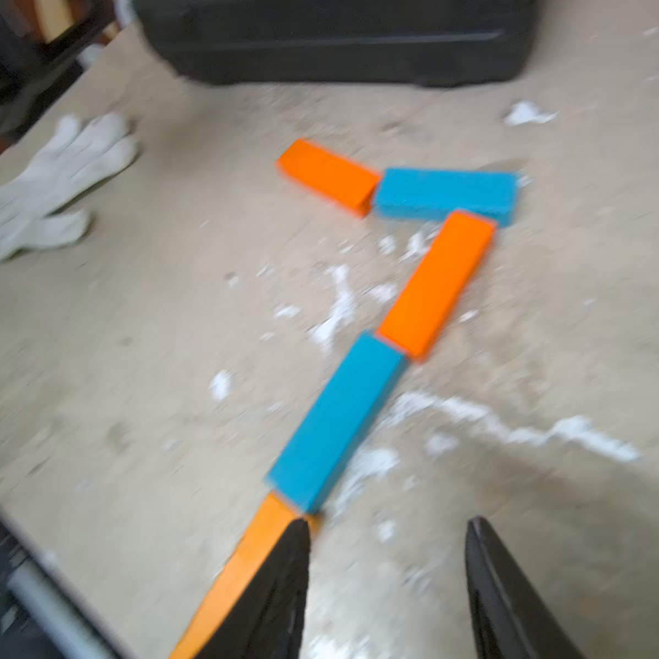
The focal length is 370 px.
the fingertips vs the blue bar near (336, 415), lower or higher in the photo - lower
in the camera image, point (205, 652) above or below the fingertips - below
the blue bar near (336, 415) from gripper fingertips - 10.3 cm
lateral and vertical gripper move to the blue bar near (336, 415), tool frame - 2.6 cm to the left, then 3.7 cm down
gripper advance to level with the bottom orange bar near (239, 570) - 4.7 cm
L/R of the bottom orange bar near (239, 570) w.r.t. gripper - left
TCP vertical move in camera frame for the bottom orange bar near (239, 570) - down
